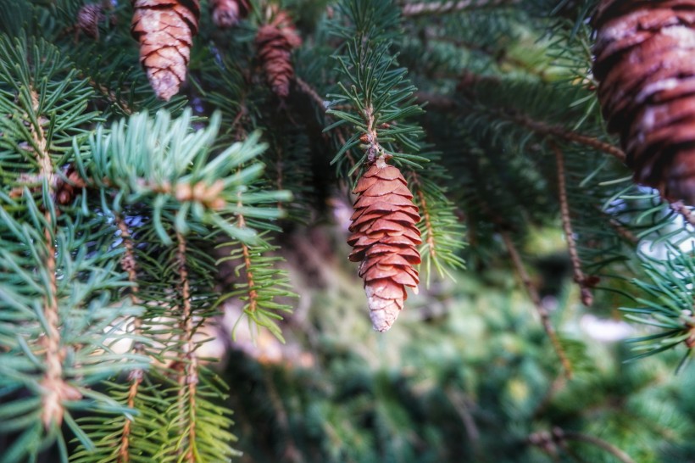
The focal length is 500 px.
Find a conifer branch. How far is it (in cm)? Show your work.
Location: (51, 297)
Edge pixels: (33, 88), (58, 424)
Size in pixels = sqrt((58 - 33)^2 + (424 - 88)^2) = 337 px
Actual size: about 8.2 cm
Distance = focal length * actual size / size in pixels = 500 * 8.2 / 337 = 12.2 cm
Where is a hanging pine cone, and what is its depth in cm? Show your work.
Location: (385, 241)
Edge pixels: (380, 158), (386, 329)
Size in pixels = sqrt((386 - 380)^2 + (329 - 158)^2) = 171 px
Actual size: about 5.8 cm
Distance = focal length * actual size / size in pixels = 500 * 5.8 / 171 = 17.0 cm
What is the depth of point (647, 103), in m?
0.16
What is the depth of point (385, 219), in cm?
17.0
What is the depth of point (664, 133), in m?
0.15
